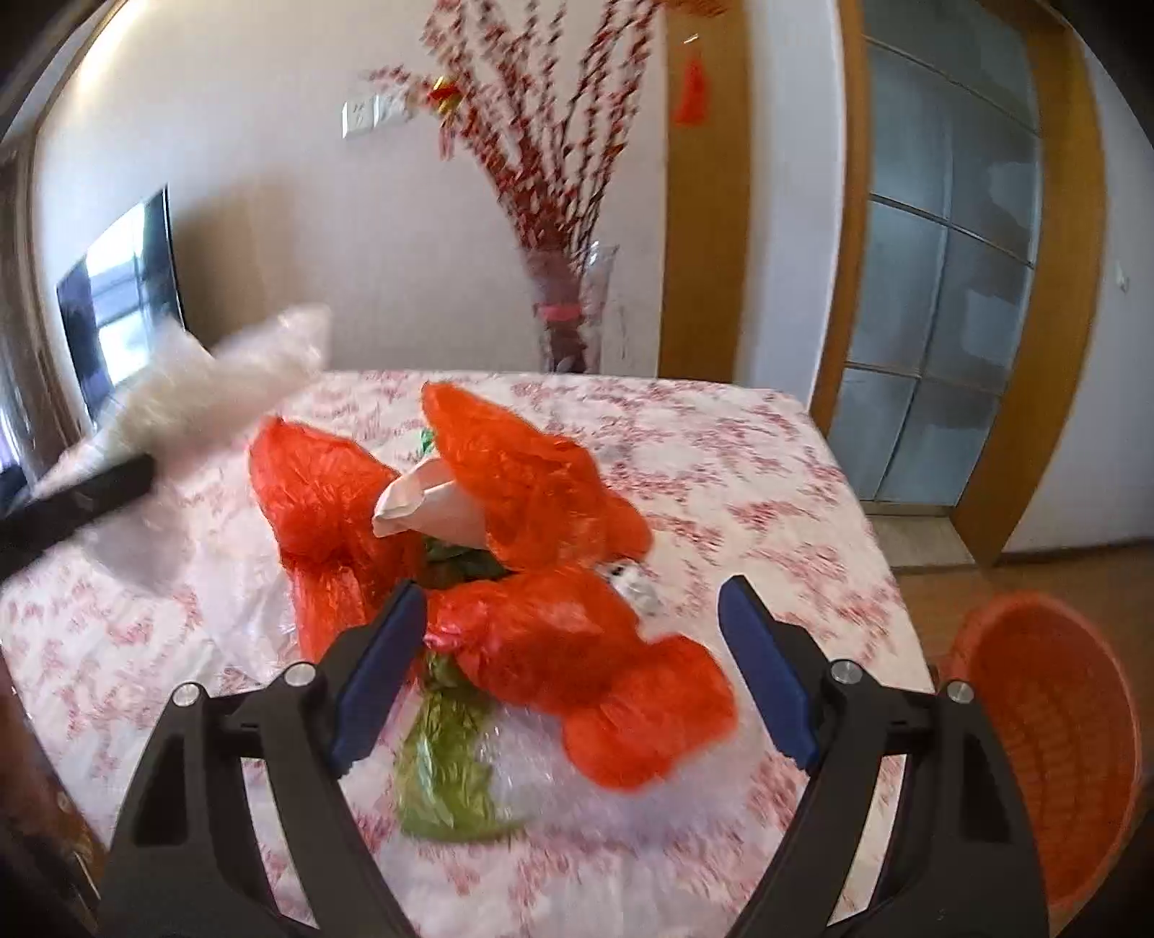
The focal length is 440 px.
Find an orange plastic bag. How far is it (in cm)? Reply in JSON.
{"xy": [534, 535], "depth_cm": 20.6}
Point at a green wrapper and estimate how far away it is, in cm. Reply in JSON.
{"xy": [448, 765], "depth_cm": 15.3}
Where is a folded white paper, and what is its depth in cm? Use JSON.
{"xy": [433, 504], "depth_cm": 18.9}
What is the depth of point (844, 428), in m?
1.239
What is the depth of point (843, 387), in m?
1.162
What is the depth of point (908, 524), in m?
1.329
